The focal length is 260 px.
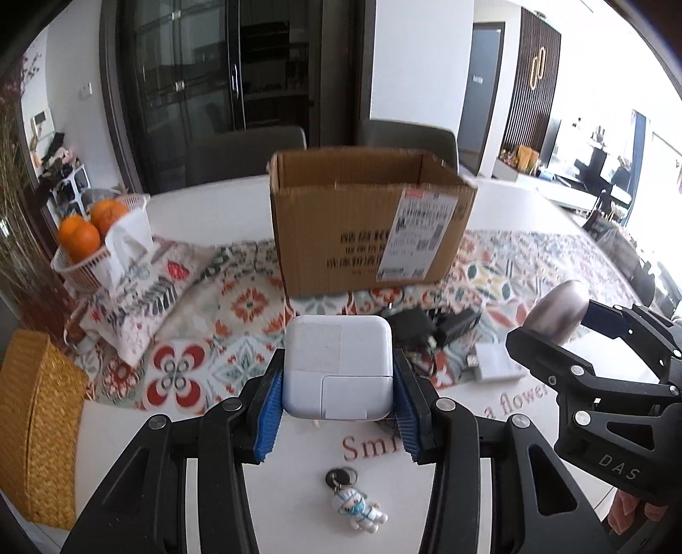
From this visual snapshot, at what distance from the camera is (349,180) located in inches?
15.10

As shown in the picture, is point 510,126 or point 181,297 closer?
point 181,297

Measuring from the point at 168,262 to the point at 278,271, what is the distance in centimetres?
16.7

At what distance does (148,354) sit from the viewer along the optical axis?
0.904 ft

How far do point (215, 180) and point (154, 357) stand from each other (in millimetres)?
570

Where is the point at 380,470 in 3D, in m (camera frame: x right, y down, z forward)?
(0.041, 0.173, 0.206)

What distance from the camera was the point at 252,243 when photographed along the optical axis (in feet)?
1.43

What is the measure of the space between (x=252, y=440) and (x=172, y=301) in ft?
1.04

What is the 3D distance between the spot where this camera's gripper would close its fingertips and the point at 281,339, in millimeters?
191

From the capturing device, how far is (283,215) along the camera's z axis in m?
0.26

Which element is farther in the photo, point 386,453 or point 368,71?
point 368,71

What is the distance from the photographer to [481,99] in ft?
8.89

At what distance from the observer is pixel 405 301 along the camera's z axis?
0.35 meters

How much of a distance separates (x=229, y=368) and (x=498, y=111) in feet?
10.74

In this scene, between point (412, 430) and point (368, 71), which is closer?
point (412, 430)

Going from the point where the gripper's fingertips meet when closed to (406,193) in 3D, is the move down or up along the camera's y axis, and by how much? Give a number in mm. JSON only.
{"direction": "up", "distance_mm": 136}

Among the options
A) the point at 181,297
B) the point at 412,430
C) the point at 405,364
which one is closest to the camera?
the point at 412,430

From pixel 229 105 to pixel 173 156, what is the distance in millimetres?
496

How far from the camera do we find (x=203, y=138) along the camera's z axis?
0.61 metres

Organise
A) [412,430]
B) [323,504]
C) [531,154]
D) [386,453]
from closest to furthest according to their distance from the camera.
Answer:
[412,430]
[323,504]
[386,453]
[531,154]

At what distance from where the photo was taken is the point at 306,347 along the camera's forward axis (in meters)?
0.10

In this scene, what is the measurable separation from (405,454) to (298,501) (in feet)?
0.37

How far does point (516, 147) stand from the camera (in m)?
2.08

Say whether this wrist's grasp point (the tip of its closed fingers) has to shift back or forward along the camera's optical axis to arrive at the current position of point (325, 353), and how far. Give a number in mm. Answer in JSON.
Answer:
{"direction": "back", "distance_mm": 31}

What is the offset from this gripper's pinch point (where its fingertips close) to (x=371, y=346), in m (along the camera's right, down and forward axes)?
(0.014, -0.013, -0.030)

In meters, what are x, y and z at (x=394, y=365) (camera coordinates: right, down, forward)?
(0.023, 0.031, 0.101)

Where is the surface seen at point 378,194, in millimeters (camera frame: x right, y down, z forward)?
(42, -97, 255)
